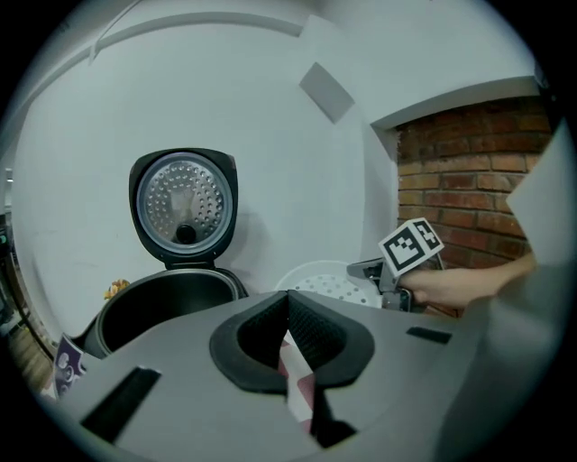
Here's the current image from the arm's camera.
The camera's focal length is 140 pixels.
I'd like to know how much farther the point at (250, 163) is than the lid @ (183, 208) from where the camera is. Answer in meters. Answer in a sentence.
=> Compared with the lid @ (183, 208), the point at (250, 163) is farther from the lens by 0.154 metres.
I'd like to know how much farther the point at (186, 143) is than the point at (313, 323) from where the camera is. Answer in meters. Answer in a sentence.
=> Compared with the point at (313, 323), the point at (186, 143) is farther from the lens by 0.260 metres.
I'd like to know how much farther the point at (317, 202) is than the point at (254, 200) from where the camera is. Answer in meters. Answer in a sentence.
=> Compared with the point at (254, 200), the point at (317, 202) is farther from the lens by 0.086 metres.
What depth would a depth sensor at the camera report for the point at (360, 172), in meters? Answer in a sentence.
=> In camera coordinates, the point at (360, 172) has a depth of 0.422 metres.
